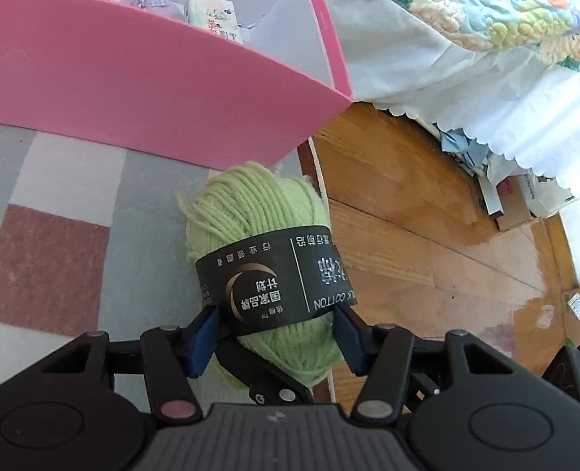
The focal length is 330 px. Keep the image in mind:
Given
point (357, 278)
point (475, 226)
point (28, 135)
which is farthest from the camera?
point (475, 226)

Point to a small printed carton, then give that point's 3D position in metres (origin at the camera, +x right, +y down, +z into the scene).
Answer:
(210,16), at (-0.062, -0.176, 0.223)

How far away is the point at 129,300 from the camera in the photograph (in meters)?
0.178

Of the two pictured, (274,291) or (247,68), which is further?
(247,68)

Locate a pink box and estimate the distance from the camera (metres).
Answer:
(127,78), 0.149 metres

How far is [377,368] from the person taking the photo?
0.078 meters

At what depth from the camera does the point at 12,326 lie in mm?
128

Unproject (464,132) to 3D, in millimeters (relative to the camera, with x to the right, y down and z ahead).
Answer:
(332, -194, 554)

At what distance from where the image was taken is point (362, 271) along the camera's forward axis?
326 millimetres

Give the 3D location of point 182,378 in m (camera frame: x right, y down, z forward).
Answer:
(-0.025, 0.034, 0.072)

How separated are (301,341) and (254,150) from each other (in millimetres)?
144

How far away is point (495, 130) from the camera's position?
18.89 inches

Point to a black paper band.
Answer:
(271, 281)

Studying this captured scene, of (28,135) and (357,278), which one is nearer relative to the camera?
(28,135)

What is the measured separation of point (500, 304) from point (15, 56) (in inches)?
30.59

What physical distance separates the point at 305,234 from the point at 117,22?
12.9cm

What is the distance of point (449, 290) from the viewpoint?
1.437ft

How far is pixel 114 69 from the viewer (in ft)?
0.460

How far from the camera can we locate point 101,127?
0.180 m

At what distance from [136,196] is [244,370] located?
0.135 m

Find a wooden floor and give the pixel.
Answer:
(427, 236)
